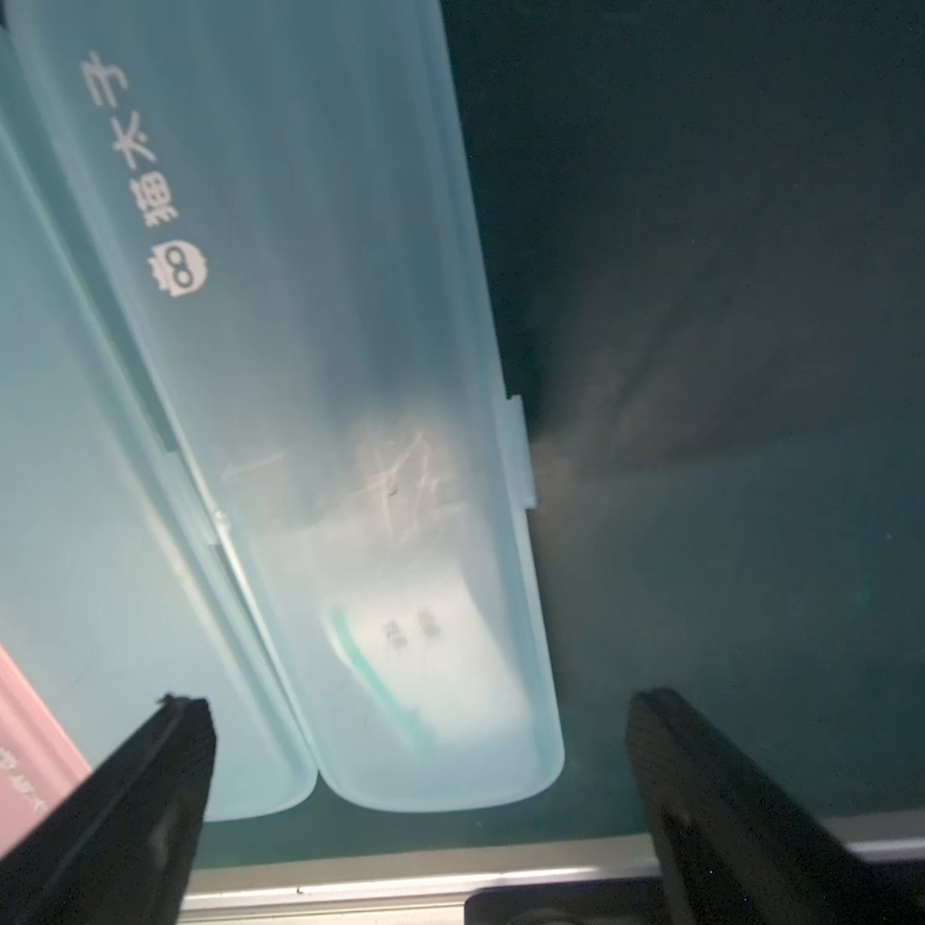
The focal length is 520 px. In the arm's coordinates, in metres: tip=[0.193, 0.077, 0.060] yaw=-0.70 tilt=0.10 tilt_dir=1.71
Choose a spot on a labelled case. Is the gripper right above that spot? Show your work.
Labelled case: pixel (253, 126)
Going straight down, the gripper lands at: (440, 599)
Offset right in the image ≈ -0.038 m
Offset up in the image ≈ 0.098 m
Image right, in the arm's axes = (cos(yaw), sin(yaw)) = (cos(-0.70), sin(-0.70)) = (0.765, -0.644)
Image up, in the arm's axes = (-sin(yaw), cos(yaw)) = (0.644, 0.765)
Move = offset right × image right + offset up × image up = -0.038 × (0.765, -0.644) + 0.098 × (0.644, 0.765) = (0.034, 0.099) m
New position = tip + move = (0.193, 0.077) + (0.034, 0.099) = (0.227, 0.176) m
Length of the move = √(0.034² + 0.099²) = 0.105 m
Lined up (within 0.02 m)? 0.105 ≥ 0.02, so no
